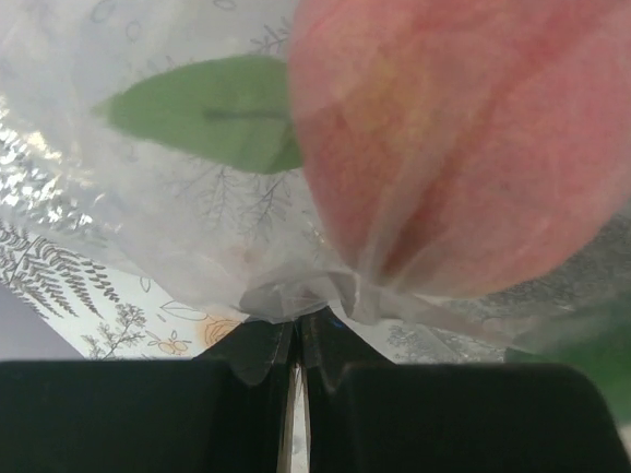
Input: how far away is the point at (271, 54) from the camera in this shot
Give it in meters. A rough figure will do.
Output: 0.13
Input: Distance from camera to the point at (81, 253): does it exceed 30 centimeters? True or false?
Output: false
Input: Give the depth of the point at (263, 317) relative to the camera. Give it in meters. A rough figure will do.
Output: 0.10
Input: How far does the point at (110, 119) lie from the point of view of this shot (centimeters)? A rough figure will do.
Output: 16
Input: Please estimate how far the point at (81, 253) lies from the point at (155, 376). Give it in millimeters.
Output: 202
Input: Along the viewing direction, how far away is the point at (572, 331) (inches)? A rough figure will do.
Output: 6
